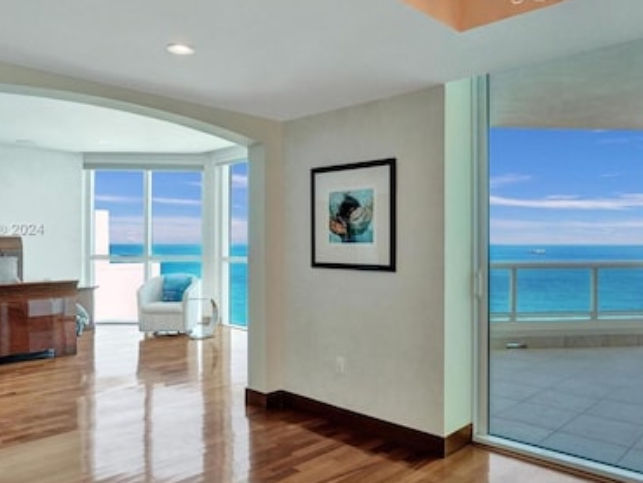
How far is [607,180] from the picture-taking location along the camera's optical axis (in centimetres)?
288

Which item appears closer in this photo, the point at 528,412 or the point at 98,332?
the point at 528,412

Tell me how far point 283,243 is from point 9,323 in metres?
3.47

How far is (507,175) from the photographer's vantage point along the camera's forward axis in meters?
3.35

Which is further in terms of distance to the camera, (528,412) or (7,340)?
(7,340)

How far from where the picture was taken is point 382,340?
142 inches

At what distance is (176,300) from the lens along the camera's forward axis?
7.42 metres

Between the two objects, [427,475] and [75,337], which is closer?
[427,475]

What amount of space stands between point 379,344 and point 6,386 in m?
3.60

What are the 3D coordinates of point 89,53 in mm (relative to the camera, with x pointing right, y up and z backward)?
(-1185, 979, -2869)

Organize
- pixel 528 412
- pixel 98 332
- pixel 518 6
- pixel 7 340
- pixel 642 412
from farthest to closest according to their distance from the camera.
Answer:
pixel 98 332 → pixel 7 340 → pixel 528 412 → pixel 642 412 → pixel 518 6

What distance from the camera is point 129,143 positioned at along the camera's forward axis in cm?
753

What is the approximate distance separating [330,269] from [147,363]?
2877 mm

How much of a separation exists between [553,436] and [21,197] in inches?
298

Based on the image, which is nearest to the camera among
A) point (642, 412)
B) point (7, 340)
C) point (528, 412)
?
point (642, 412)

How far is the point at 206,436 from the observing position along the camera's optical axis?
3.68 m

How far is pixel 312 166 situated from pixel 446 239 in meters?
1.34

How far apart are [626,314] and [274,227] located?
264 centimetres

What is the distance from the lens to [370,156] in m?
3.72

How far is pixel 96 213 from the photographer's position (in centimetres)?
862

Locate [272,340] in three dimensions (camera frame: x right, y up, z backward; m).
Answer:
(-0.37, -0.80, -4.35)

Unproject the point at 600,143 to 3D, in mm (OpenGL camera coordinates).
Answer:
(1626, 569, -2911)

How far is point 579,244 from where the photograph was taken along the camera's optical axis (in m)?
3.02
